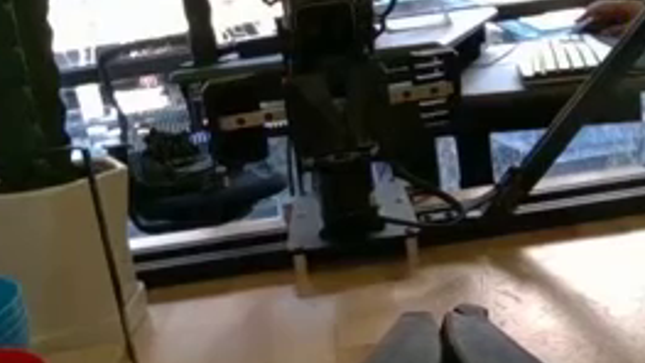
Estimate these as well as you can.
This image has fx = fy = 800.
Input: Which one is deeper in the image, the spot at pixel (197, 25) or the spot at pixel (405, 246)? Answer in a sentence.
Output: The spot at pixel (197, 25) is deeper.
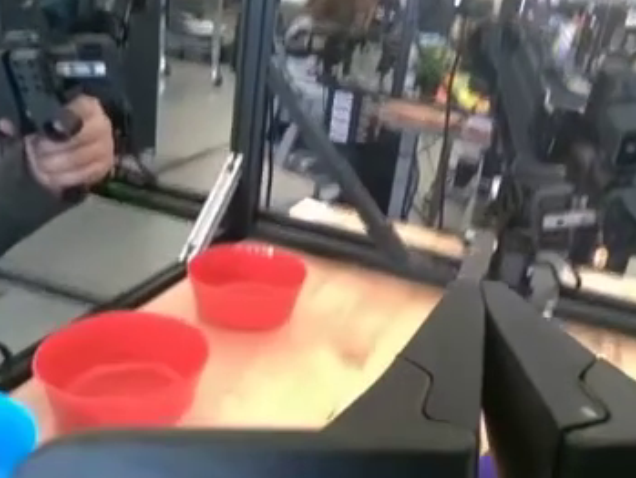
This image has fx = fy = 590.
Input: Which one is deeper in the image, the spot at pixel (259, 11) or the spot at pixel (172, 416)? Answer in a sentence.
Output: The spot at pixel (259, 11) is deeper.
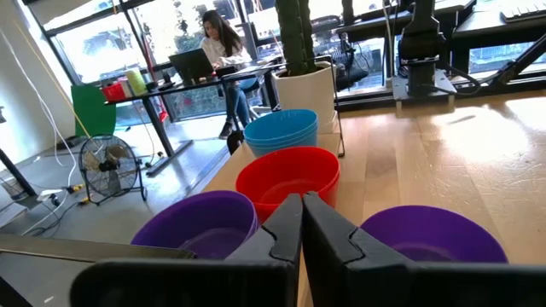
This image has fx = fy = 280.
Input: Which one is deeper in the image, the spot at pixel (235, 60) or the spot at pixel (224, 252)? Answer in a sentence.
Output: The spot at pixel (235, 60) is deeper.
